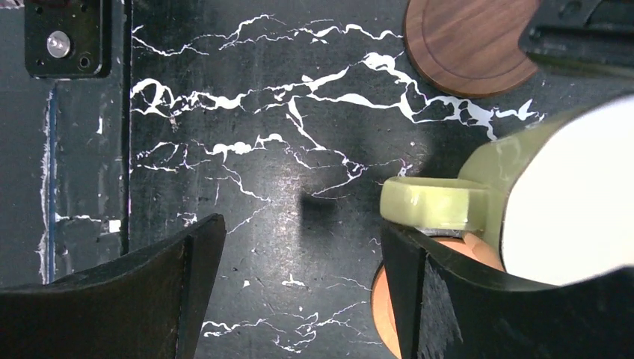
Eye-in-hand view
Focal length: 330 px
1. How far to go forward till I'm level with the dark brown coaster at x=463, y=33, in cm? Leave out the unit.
11.3
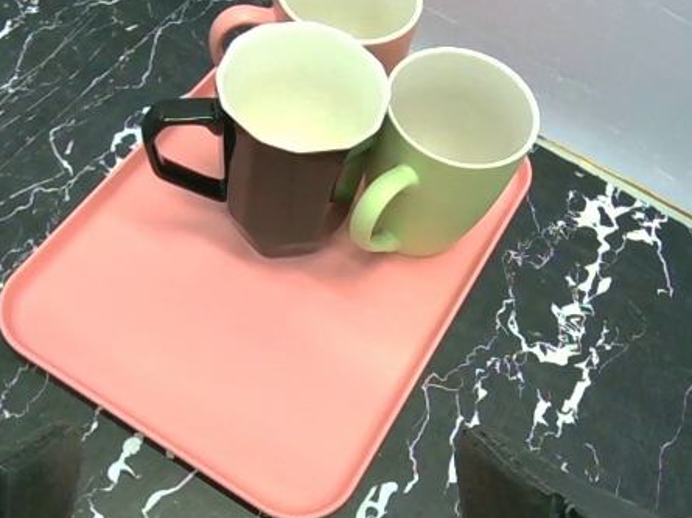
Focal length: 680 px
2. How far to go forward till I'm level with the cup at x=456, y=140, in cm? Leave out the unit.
25.6
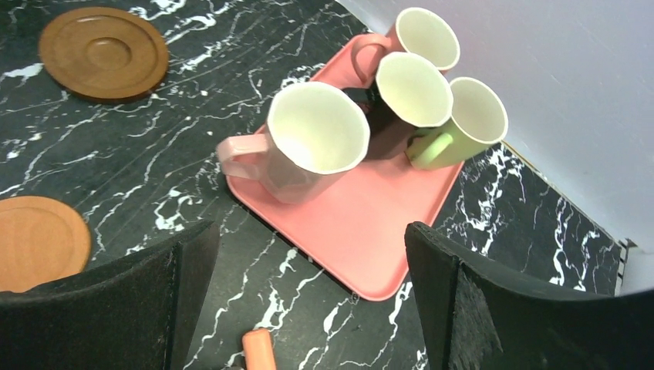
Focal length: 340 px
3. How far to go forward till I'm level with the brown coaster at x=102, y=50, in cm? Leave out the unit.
24.1
